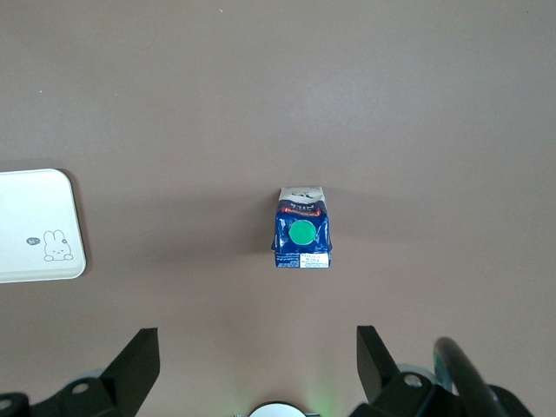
Estimate depth: the green cap. (in cm)
43.6cm.
Is the gripper more to the left than the green cap is? Reply YES or NO.
YES.
